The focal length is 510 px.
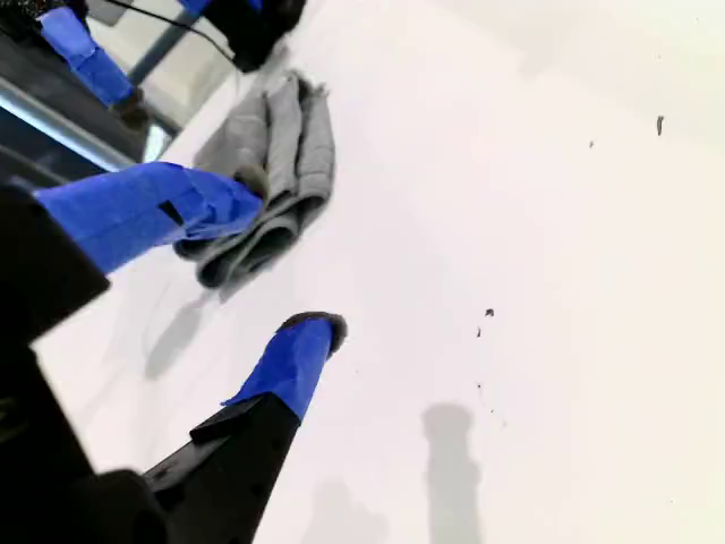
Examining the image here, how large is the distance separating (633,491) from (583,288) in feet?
0.21

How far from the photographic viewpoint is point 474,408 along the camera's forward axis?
0.17m

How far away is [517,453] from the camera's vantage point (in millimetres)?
157

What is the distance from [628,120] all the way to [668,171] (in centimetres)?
2.8

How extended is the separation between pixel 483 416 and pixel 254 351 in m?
0.15

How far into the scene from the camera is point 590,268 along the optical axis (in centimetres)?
17.1

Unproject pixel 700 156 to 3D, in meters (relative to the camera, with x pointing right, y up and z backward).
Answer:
(0.103, 0.035, -0.159)

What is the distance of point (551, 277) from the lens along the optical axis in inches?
7.05

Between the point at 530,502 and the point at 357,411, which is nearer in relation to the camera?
the point at 530,502

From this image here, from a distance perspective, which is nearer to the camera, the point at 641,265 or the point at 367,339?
the point at 641,265

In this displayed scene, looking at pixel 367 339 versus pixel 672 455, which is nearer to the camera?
pixel 672 455

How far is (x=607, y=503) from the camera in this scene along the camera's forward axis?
13.5 cm

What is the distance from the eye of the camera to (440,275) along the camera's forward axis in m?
0.21

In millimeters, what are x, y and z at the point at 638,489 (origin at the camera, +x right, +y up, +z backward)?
(70, -56, -131)

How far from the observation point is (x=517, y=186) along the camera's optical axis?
0.20 metres

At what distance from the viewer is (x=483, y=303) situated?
193 mm

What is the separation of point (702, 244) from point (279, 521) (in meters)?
0.18

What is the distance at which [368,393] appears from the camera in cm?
20.9

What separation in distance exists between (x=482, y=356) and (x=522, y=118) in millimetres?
104

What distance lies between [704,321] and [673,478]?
0.141 feet

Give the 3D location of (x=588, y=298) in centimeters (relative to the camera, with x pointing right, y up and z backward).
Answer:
(7.2, -0.9, -16.6)
